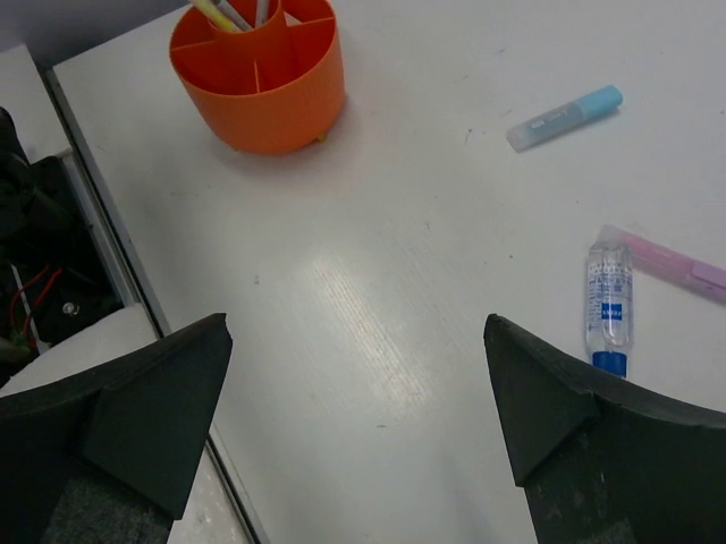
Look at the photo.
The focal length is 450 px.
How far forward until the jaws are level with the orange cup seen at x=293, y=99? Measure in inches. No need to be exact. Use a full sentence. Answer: Measured along the approach axis, the fingertips are short of the orange cup seen at x=293, y=99 by 10 inches.
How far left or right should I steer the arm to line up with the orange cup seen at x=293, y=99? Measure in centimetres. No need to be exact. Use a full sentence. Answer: The side-to-side move that centers the gripper on the orange cup seen at x=293, y=99 is 6 centimetres to the left.
